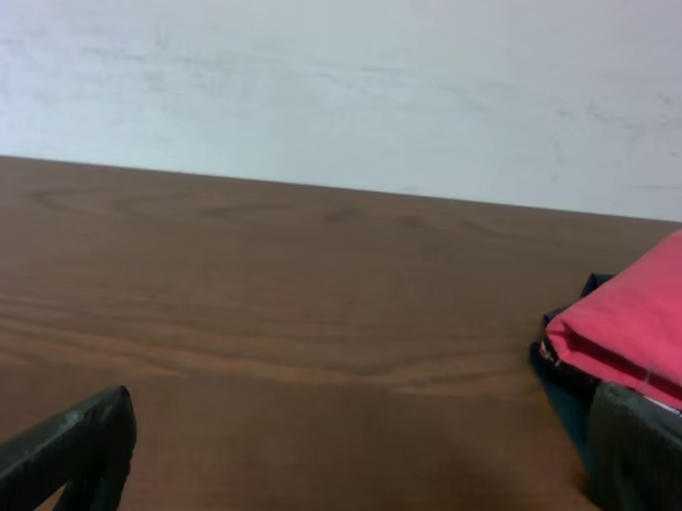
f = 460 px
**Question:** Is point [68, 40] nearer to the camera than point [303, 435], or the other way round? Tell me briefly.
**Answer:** Point [303, 435], I think.

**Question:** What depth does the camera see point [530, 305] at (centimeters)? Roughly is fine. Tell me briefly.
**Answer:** Point [530, 305] sits about 43 cm away.

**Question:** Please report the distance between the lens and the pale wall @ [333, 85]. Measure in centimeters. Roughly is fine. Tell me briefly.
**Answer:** Looks like 56 cm.

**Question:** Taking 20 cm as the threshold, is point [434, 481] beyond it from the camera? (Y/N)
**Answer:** Y

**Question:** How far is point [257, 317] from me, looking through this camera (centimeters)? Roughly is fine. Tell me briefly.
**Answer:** Around 38 cm.

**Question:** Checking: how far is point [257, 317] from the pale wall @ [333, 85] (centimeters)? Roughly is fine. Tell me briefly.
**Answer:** Around 32 cm, point to point.

